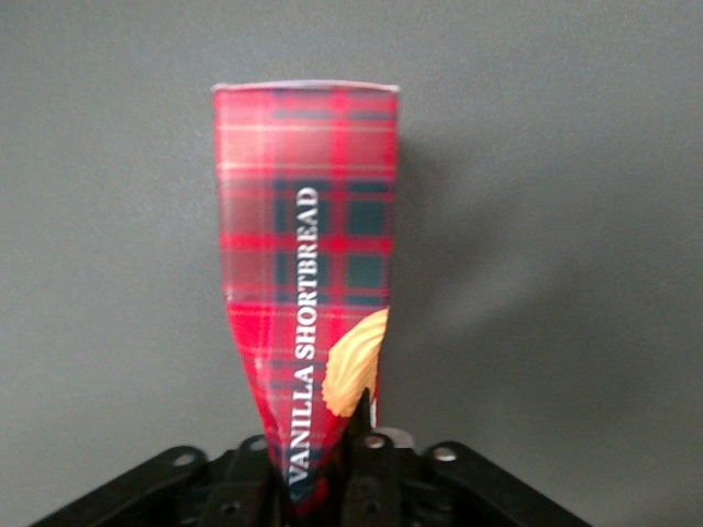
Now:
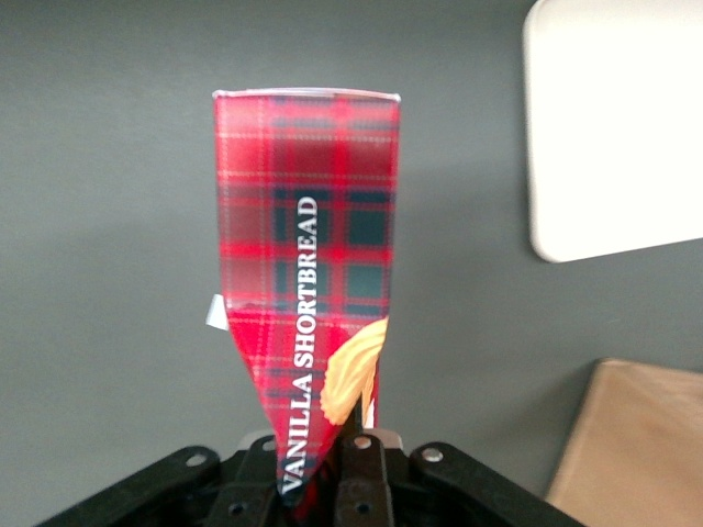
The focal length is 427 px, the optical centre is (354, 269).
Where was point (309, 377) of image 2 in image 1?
moved
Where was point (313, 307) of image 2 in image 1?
moved
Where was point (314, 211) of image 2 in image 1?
moved
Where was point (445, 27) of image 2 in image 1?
out of view
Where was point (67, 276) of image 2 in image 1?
[48, 366]
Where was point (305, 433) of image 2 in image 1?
moved
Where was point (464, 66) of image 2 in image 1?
out of view
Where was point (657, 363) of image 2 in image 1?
out of view
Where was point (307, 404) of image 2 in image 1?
moved
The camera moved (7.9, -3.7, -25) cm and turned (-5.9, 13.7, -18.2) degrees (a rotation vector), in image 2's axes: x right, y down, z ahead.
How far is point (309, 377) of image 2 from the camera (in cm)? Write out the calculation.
Match in image 1: it moved, so can't triangulate
Depth ≈ 10.5 cm
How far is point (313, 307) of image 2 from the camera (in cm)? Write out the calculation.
Match in image 1: it moved, so can't triangulate
Depth ≈ 10.3 cm
